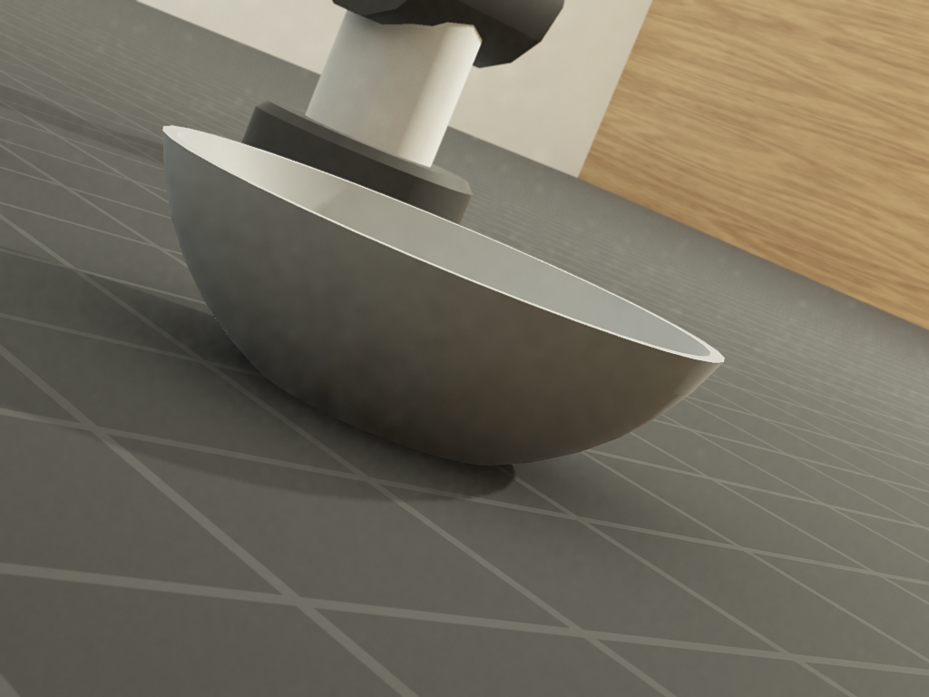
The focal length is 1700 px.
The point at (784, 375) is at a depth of 867 millimetres.
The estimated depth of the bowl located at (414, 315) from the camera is 289 millimetres.
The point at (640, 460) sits 419 millimetres from the camera.
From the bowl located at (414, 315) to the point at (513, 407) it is 27 millimetres.
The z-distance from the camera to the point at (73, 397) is 259 millimetres.
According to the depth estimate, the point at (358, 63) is 673 millimetres from the camera.
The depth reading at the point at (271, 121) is 669 millimetres.
